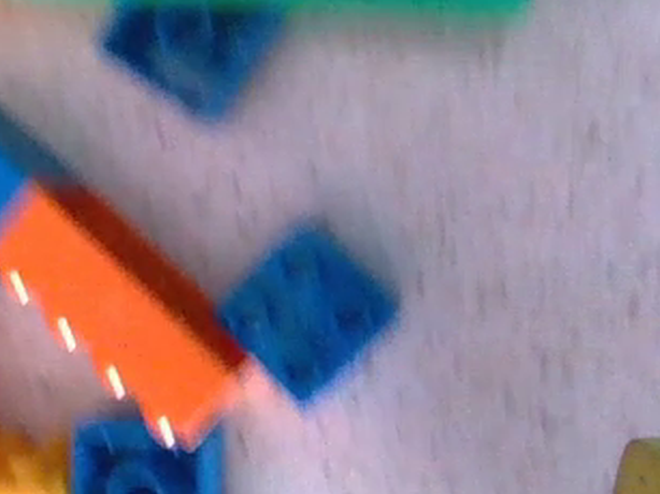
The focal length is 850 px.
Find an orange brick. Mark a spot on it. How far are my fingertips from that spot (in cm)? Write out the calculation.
Where the fingertips would meet: pixel (254, 484), depth ≈ 9.3 cm
Orange brick: pixel (112, 297), depth ≈ 18.7 cm
Ahead = object depth - fingertip depth = 18.7 - 9.3 = 9.4 cm
Right of the fingertips ≈ -3.0 cm
Down from the fingertips ≈ -0.7 cm
Total distance = √(ahead² + right² + down²) = √(9.4² + (-3.0)² + (-0.7)²) = 9.9 cm
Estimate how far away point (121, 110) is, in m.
0.220
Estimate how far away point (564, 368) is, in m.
0.195
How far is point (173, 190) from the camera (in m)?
0.216
